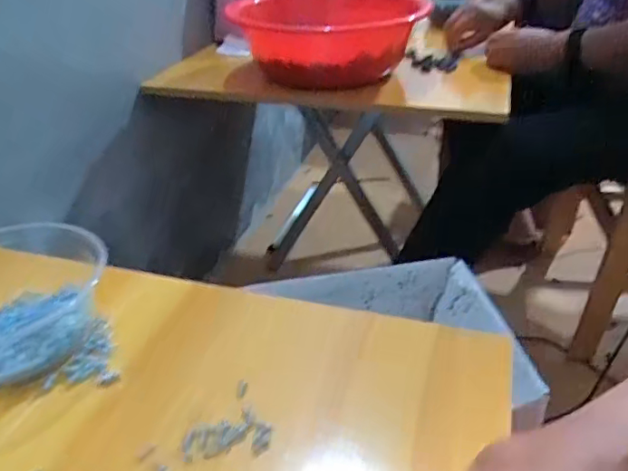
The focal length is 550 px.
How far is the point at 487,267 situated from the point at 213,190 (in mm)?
680

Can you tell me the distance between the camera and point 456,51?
3.536 ft

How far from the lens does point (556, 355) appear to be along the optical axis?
3.455 feet

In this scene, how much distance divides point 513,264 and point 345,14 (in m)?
0.687

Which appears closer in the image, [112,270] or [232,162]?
[112,270]

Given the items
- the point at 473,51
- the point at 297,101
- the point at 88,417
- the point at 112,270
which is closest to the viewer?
the point at 88,417

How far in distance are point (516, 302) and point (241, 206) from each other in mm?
701

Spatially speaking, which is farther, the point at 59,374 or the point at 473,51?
the point at 473,51

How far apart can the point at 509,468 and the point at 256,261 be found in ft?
3.739

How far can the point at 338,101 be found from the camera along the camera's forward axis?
92.2 cm

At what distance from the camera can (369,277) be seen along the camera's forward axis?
2.785 ft

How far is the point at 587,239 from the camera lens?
1.318 metres

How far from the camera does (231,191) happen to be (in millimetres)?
1376

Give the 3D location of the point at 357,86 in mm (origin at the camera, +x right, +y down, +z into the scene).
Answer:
(72, -246, 892)

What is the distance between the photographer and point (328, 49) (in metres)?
0.801

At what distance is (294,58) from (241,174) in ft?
1.865

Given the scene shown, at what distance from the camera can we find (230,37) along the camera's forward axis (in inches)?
43.75

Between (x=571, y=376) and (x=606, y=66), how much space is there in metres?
0.569

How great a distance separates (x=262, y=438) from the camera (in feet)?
1.105

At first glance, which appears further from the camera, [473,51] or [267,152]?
[267,152]

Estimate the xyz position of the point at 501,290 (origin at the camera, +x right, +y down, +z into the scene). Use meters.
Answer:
(0.421, 0.122, 1.229)

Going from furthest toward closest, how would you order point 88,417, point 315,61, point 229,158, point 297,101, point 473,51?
point 229,158 > point 473,51 > point 297,101 > point 315,61 > point 88,417

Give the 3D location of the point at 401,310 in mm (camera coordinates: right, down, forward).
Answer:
(138, 116, 866)
